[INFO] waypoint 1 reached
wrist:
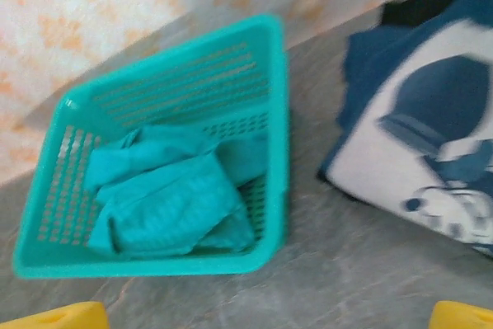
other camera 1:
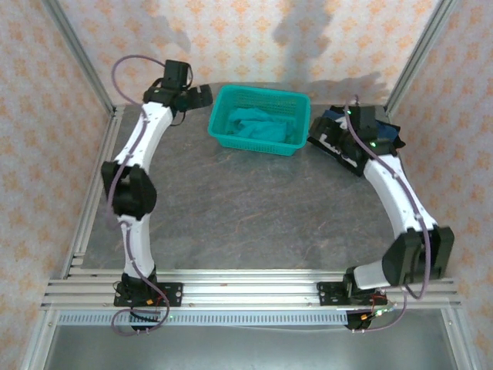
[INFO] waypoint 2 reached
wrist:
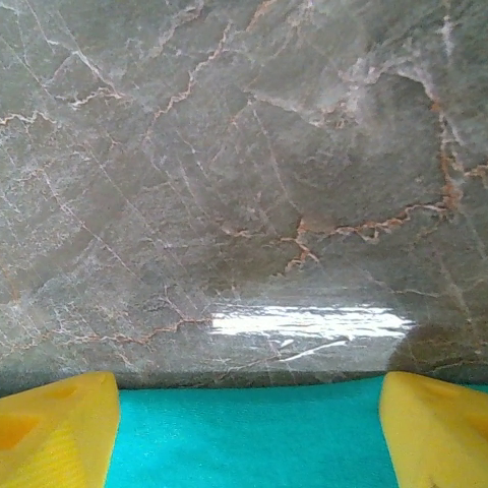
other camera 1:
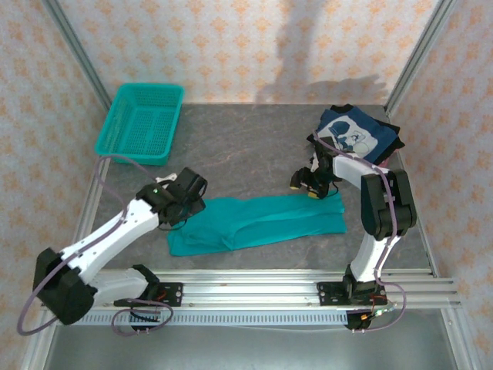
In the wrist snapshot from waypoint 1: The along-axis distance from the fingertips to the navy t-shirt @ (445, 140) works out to 13.3 cm.
